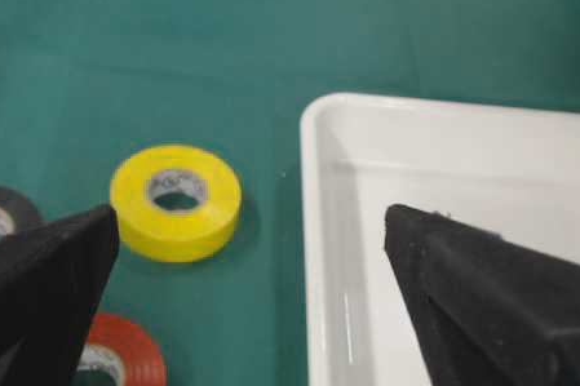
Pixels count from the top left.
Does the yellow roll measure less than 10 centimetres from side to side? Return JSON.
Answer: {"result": true}
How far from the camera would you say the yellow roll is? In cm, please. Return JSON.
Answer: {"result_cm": 47.5}
